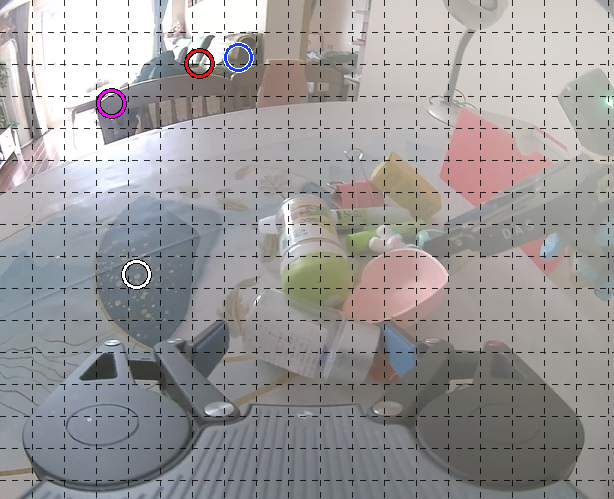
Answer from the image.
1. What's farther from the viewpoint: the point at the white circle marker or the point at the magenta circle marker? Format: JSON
{"result": "point at the magenta circle marker"}
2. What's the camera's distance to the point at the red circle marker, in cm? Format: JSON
{"result_cm": 194.9}
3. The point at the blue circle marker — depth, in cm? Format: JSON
{"result_cm": 157.2}
